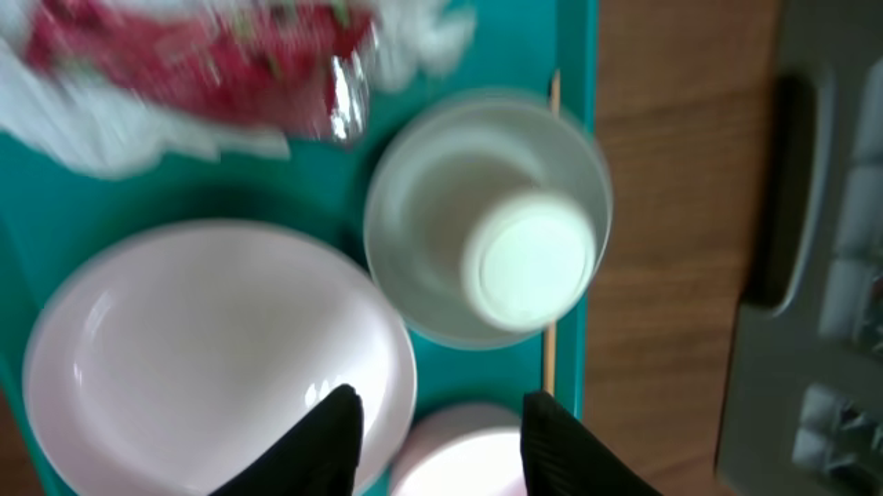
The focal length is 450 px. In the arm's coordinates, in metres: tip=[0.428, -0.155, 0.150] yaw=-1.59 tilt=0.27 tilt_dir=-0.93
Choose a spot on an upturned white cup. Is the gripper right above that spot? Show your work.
Upturned white cup: pixel (531, 262)
Going straight down, the gripper lands at: (387, 253)
Offset right in the image ~ 0.050 m
Offset up in the image ~ 0.006 m
Image right, in the arm's axes = (cos(yaw), sin(yaw)) = (cos(-1.59), sin(-1.59)) = (-0.019, -1.000)
Image up, in the arm's axes = (-sin(yaw), cos(yaw)) = (1.000, -0.019)
Move = offset right * image right + offset up * image up = 0.050 * (-0.019, -1.000) + 0.006 * (1.000, -0.019) = (0.005, -0.050) m
New position = tip + move = (0.428, -0.155) + (0.005, -0.050) = (0.433, -0.205) m
Distance to move = sqrt(0.005**2 + (-0.050)**2) = 0.050 m
Lined up (within 0.02 m)? 0.050 >= 0.02, so no
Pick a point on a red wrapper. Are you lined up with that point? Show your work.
Red wrapper: pixel (193, 55)
Going straight down, the gripper lands at: (387, 253)
Offset right in the image ~ -0.074 m
Offset up in the image ~ 0.082 m
Image right, in the arm's axes = (cos(yaw), sin(yaw)) = (cos(-1.59), sin(-1.59)) = (-0.019, -1.000)
Image up, in the arm's axes = (-sin(yaw), cos(yaw)) = (1.000, -0.019)
Move = offset right * image right + offset up * image up = -0.074 * (-0.019, -1.000) + 0.082 * (1.000, -0.019) = (0.083, 0.072) m
New position = tip + move = (0.428, -0.155) + (0.083, 0.072) = (0.511, -0.083) m
Distance to move = sqrt(0.083**2 + 0.072**2) = 0.110 m
Lined up (within 0.02 m)? 0.110 >= 0.02, so no
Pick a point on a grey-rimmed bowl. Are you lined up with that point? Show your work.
Grey-rimmed bowl: pixel (414, 221)
Going straight down, the gripper lands at: (387, 253)
Offset right in the image ~ 0.013 m
Offset up in the image ~ 0.013 m
Image right, in the arm's axes = (cos(yaw), sin(yaw)) = (cos(-1.59), sin(-1.59)) = (-0.019, -1.000)
Image up, in the arm's axes = (-sin(yaw), cos(yaw)) = (1.000, -0.019)
Move = offset right * image right + offset up * image up = 0.013 * (-0.019, -1.000) + 0.013 * (1.000, -0.019) = (0.013, -0.013) m
New position = tip + move = (0.428, -0.155) + (0.013, -0.013) = (0.441, -0.168) m
Distance to move = sqrt(0.013**2 + (-0.013)**2) = 0.018 m
Lined up (within 0.02 m)? 0.018 < 0.02, so yes
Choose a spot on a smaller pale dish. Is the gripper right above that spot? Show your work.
Smaller pale dish: pixel (462, 462)
Going straight down, the gripper lands at: (387, 253)
Offset right in the image ~ 0.039 m
Offset up in the image ~ -0.128 m
Image right, in the arm's axes = (cos(yaw), sin(yaw)) = (cos(-1.59), sin(-1.59)) = (-0.019, -1.000)
Image up, in the arm's axes = (-sin(yaw), cos(yaw)) = (1.000, -0.019)
Move = offset right * image right + offset up * image up = 0.039 * (-0.019, -1.000) + (-0.128) * (1.000, -0.019) = (-0.129, -0.037) m
New position = tip + move = (0.428, -0.155) + (-0.129, -0.037) = (0.299, -0.192) m
Distance to move = sqrt((-0.129)**2 + (-0.037)**2) = 0.134 m
Lined up (within 0.02 m)? 0.134 >= 0.02, so no
